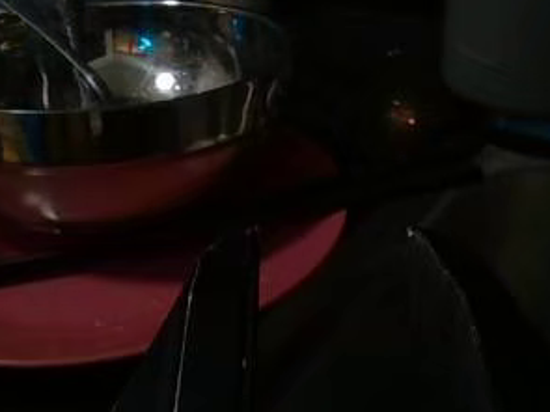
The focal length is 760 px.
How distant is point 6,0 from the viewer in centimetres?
35.9

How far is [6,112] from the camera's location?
0.817 feet

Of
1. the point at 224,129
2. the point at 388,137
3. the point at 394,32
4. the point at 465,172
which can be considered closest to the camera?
the point at 224,129

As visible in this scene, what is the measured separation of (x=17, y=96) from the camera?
348mm

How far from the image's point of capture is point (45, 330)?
274mm

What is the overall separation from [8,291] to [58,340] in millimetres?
45

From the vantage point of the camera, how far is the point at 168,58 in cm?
35.9

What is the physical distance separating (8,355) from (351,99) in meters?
0.277

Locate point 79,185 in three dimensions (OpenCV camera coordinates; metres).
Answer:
(-0.069, -0.008, 0.263)

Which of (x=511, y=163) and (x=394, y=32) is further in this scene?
(x=394, y=32)

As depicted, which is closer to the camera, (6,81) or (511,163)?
(6,81)

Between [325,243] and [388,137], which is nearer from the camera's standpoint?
[325,243]

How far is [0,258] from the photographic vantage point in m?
0.300

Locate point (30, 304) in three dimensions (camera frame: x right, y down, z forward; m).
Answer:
(-0.093, 0.037, 0.289)

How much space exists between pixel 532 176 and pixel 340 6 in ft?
0.852

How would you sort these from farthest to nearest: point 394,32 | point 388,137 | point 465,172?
1. point 394,32
2. point 388,137
3. point 465,172

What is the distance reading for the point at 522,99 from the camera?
43.8 cm

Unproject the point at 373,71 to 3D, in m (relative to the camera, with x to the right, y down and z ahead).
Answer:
(0.067, -0.091, 0.498)

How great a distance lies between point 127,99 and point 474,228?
20.8 cm

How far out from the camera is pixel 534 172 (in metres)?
0.432

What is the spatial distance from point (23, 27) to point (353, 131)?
18.6 centimetres

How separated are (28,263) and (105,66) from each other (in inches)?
4.36

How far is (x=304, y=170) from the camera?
0.349 metres
